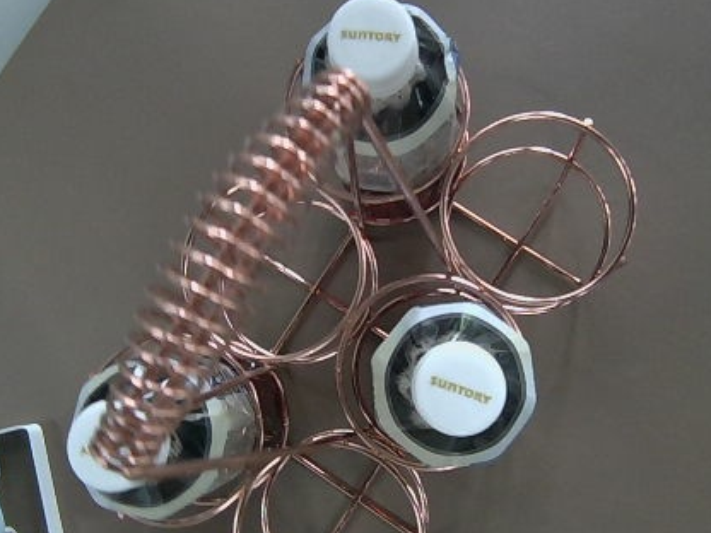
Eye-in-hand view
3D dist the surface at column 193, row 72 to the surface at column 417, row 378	324 mm
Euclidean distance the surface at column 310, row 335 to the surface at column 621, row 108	229 mm
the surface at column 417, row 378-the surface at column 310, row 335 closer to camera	the surface at column 417, row 378
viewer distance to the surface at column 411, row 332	288 mm
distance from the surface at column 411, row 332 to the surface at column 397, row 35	103 mm
